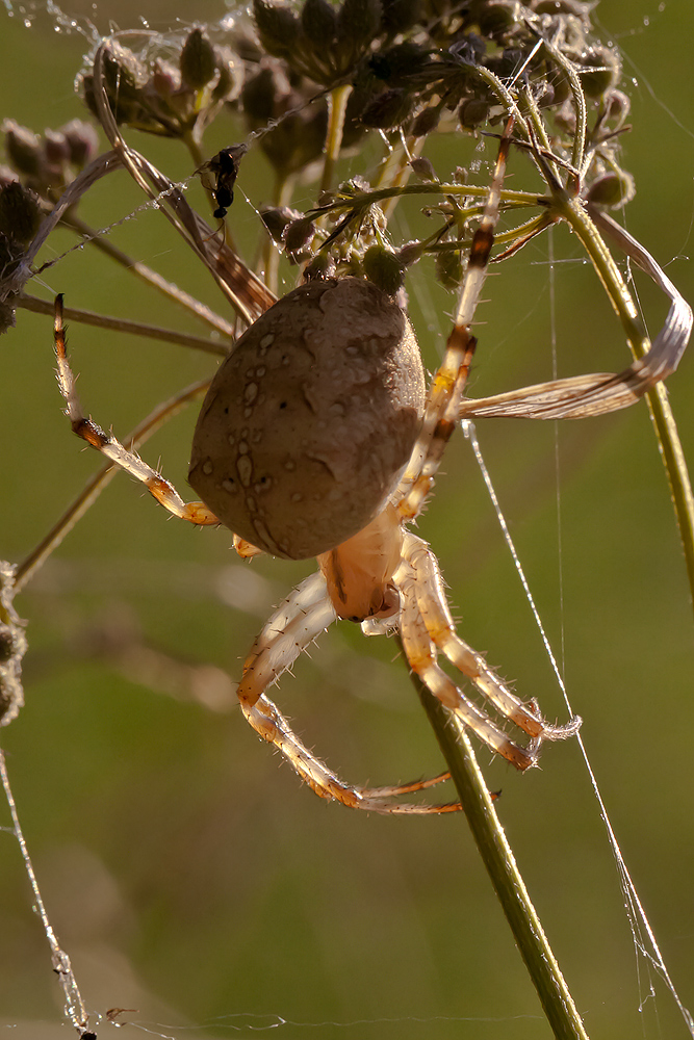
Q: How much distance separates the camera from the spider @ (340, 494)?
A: 5.5 centimetres, roughly.
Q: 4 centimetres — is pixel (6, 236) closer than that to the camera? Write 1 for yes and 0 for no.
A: 0
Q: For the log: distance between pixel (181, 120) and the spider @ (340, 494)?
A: About 2.4 centimetres.
